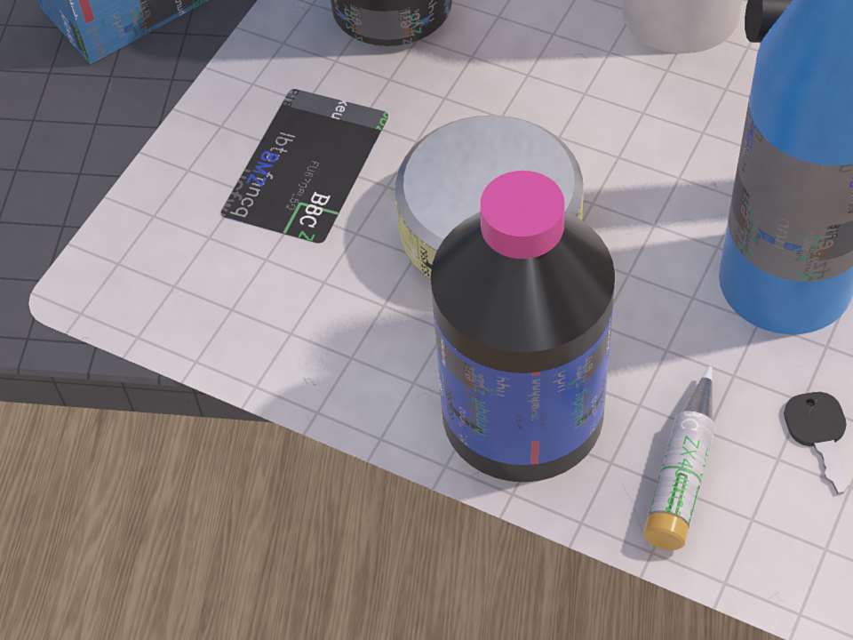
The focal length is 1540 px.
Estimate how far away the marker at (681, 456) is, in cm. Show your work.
Physical size ≈ 1.7 cm
Opposite edges: (665, 452), (705, 463)
Size in pixels = √((705 − 665)² + (463 − 452)²) = 41 px
Distance from the camera = focal length × physical size / size in pixels = 1540 × 1.7 / 41 = 63.9 cm
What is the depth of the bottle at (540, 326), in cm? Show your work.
Physical size ≈ 6.7 cm
Opposite edges: (434, 326), (610, 326)
Size in pixels = 610 − 434 = 176 px
Distance from the camera = focal length × physical size / size in pixels = 1540 × 6.7 / 176 = 58.6 cm
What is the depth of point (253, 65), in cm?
79.0
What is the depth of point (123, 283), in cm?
71.6
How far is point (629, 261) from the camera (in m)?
0.708
